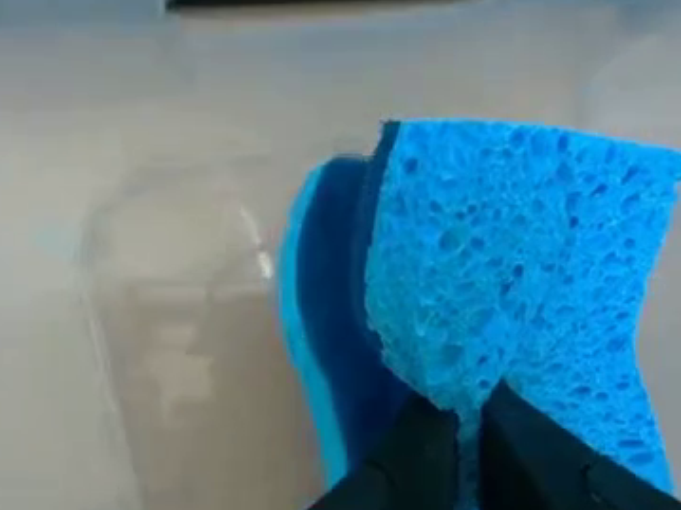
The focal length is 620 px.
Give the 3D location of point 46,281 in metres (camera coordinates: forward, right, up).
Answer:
(0.147, -0.067, -0.006)

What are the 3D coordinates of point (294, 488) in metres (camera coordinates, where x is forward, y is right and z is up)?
(0.149, -0.011, -0.057)

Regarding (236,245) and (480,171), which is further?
(236,245)

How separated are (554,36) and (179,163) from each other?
11.0 cm

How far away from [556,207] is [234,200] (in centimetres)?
8.4

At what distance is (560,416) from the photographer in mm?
100

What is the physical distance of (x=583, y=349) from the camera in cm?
10.1

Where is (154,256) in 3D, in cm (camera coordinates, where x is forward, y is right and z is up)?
(15.1, -4.4, -0.1)

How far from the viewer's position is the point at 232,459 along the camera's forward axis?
0.485ft

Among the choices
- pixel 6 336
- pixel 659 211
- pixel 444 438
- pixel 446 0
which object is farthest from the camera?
pixel 446 0

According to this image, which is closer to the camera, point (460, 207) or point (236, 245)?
point (460, 207)

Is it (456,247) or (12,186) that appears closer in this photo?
(456,247)

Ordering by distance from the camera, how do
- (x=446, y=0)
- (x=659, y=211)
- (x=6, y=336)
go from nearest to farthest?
(x=659, y=211), (x=6, y=336), (x=446, y=0)

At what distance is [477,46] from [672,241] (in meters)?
0.081

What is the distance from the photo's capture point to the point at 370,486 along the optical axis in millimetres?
66

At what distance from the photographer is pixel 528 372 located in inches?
3.90

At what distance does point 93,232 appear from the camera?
14.9 centimetres

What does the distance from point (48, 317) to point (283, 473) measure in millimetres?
66

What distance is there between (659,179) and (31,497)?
5.79 inches

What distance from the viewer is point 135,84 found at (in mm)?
154

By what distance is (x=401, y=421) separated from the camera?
0.084 metres

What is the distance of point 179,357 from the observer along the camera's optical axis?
0.489 ft

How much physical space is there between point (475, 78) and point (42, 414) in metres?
0.137
